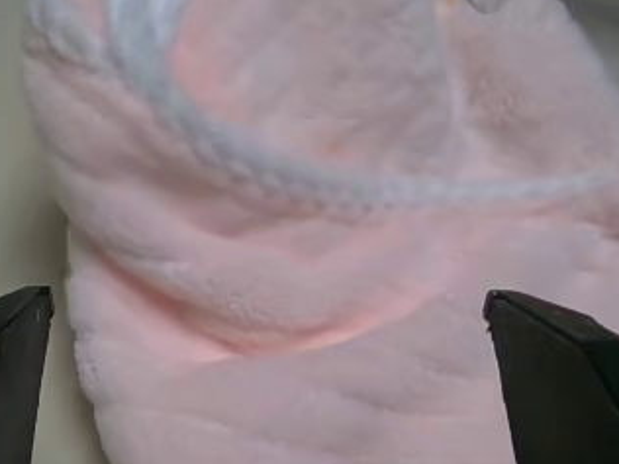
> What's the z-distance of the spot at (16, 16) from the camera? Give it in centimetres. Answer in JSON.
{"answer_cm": 33.2}
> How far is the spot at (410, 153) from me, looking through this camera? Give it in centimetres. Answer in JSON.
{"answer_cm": 24.6}
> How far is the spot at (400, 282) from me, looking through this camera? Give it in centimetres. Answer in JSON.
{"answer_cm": 21.4}
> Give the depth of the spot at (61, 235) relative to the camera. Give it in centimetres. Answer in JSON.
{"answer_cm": 22.7}
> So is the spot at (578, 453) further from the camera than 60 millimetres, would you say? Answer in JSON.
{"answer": true}
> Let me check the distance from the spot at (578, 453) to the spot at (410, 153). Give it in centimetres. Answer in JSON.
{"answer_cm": 15.8}
